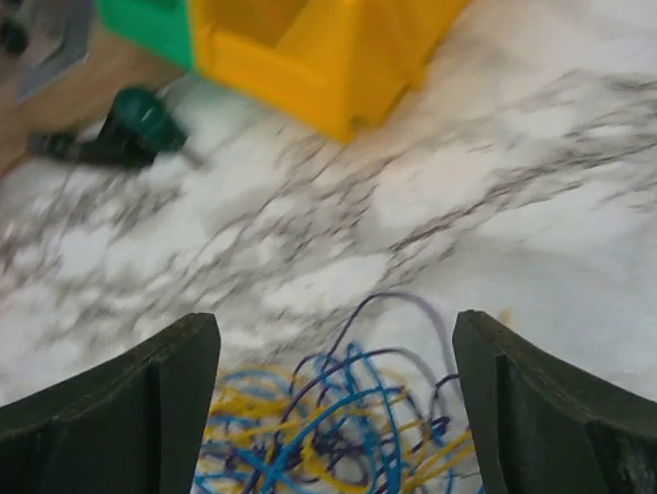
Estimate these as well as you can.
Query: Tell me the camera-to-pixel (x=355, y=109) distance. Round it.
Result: 25 cm
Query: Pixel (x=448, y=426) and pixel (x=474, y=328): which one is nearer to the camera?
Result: pixel (x=474, y=328)
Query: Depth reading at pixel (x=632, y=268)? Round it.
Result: 20 cm
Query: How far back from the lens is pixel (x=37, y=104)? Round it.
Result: 48 cm
